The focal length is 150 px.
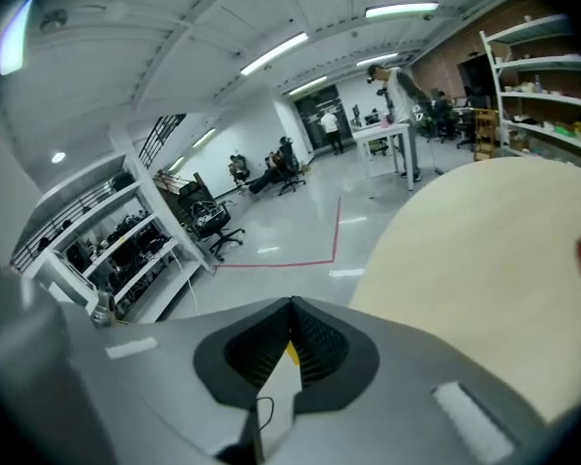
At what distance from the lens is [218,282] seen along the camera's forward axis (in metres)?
1.649

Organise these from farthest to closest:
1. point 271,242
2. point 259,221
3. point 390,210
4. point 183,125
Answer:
point 183,125 > point 259,221 > point 271,242 > point 390,210

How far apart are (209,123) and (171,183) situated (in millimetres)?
2851

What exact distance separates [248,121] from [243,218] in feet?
10.507

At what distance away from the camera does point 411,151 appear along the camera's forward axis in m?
1.407

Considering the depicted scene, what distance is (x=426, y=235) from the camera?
18.6 cm

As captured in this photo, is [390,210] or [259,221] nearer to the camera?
[390,210]

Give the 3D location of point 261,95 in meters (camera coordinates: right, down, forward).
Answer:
(-0.852, -3.940, 3.445)

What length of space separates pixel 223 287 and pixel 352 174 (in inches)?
111.43

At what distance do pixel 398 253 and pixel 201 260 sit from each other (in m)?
2.251

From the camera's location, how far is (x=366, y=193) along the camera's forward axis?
1.896 meters

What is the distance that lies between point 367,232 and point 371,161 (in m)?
2.499

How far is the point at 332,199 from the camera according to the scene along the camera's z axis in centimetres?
217.5

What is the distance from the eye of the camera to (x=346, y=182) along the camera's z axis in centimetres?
249.7

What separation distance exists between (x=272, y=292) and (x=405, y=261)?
1.179 metres

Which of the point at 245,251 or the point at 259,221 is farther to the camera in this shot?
the point at 259,221

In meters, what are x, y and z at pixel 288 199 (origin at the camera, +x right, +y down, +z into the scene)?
(-0.031, -0.658, 2.976)

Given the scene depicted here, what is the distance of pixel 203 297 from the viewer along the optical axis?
152.2 cm

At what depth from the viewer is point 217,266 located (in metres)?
1.965

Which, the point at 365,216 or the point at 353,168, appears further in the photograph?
the point at 353,168

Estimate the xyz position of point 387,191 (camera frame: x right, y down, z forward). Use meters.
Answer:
(1.230, -0.514, 1.696)

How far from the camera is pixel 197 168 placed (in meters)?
5.166

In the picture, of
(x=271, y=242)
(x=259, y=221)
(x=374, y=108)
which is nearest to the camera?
(x=271, y=242)
